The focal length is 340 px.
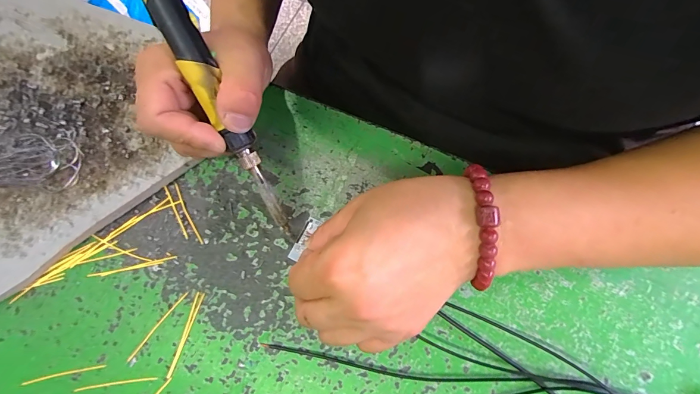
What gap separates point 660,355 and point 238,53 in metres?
0.31

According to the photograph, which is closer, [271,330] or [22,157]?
[271,330]

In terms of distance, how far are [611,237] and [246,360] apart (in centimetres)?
21.6

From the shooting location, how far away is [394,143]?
0.856ft

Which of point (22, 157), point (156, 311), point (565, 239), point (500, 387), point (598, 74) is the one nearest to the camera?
point (598, 74)

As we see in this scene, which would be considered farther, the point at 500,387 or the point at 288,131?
the point at 288,131

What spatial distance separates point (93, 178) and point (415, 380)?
26.2 cm

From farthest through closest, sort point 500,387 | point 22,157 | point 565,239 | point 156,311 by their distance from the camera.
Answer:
point 22,157, point 156,311, point 500,387, point 565,239

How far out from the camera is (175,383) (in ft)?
0.71

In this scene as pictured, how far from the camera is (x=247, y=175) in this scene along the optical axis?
259 millimetres

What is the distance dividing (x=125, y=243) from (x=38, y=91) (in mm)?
149

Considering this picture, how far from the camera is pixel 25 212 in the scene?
247mm

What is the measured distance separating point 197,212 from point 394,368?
173mm

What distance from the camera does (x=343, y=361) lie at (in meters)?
0.22

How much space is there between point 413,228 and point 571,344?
0.14 metres

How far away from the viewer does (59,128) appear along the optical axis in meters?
0.26

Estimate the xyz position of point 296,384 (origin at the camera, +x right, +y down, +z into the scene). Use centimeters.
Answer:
(-3.3, 11.6, 21.3)

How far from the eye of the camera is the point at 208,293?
0.23m

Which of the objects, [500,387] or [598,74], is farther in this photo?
[500,387]

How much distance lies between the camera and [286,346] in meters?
0.22

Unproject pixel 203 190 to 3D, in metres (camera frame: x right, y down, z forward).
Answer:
(-0.110, -0.005, 0.258)

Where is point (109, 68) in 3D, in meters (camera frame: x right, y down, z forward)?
(-0.194, -0.104, 0.278)

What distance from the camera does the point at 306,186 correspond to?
10.00 inches
